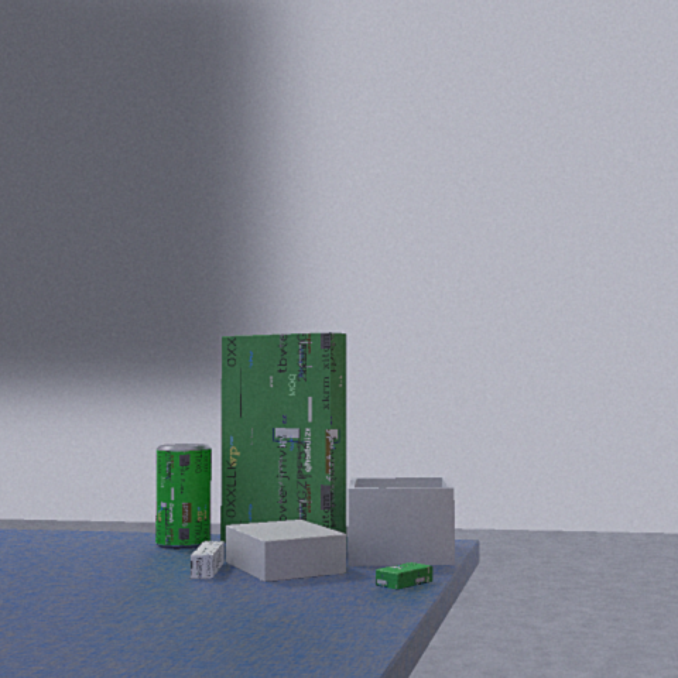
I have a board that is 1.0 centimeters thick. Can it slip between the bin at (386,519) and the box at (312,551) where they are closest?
Yes
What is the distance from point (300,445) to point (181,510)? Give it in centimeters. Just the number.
16.4
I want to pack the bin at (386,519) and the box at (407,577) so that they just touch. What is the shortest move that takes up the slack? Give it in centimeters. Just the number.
6.8
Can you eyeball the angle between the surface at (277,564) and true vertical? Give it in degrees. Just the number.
0
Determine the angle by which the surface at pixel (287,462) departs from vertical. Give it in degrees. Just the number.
0
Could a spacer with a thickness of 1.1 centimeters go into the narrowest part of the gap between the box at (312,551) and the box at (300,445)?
Yes
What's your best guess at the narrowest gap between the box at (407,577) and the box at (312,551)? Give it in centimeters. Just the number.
6.6
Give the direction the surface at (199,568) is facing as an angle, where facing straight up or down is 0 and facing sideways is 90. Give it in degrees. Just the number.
90
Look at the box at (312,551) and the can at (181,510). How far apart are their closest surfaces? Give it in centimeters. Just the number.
10.7
